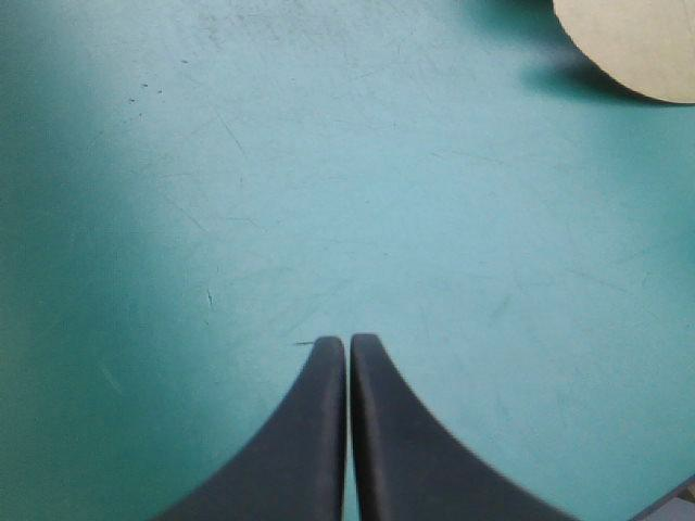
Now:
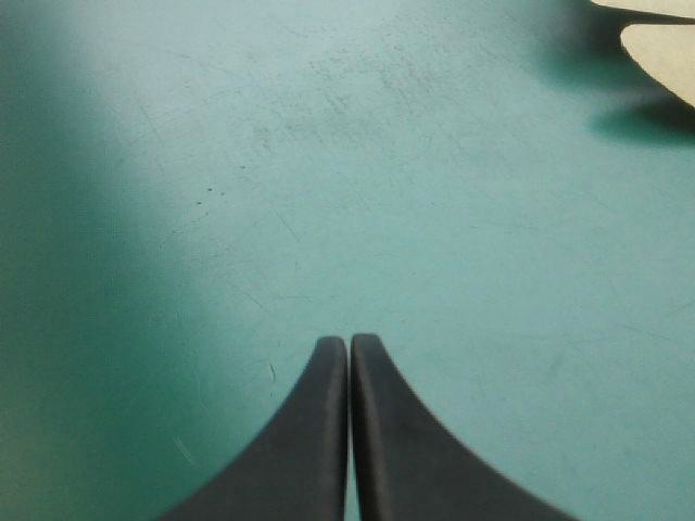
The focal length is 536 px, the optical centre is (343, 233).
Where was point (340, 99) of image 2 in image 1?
out of view
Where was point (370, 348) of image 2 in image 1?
on the gripper
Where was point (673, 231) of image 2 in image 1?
[636, 174]
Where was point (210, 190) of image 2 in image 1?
[145, 86]
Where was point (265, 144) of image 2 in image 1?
[211, 36]
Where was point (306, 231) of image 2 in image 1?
[254, 145]
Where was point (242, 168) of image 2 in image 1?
[184, 63]
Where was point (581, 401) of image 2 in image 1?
[522, 344]
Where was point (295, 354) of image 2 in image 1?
[235, 281]
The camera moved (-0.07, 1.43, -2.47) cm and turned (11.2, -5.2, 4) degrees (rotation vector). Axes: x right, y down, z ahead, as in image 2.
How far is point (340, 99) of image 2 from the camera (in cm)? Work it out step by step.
Same point in image 1: out of view, so can't triangulate
Depth by eye ≈ 43.4 cm
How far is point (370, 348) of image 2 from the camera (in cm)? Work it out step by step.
Same point in image 1: it moves with the camera, so can't triangulate
Depth by eye ≈ 10.9 cm
